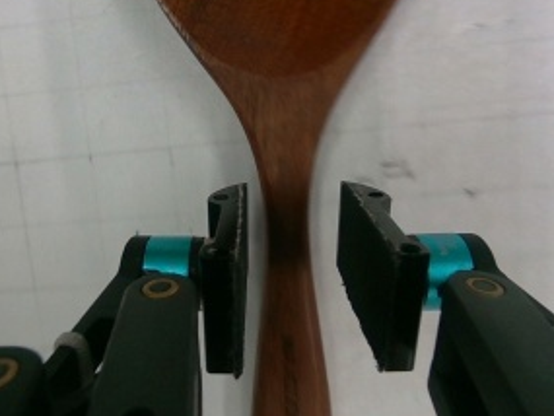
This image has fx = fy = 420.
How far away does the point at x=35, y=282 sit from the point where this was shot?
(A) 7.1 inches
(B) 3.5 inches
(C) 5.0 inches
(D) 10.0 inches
C
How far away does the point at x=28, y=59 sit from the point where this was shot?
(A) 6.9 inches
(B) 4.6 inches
B
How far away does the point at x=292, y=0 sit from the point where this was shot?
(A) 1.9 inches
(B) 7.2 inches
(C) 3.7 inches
C
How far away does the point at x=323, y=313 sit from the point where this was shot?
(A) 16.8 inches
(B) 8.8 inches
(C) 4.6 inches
C
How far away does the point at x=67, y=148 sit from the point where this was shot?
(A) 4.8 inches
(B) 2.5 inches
A
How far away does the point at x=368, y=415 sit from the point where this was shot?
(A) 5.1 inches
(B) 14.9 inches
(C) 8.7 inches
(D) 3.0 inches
A
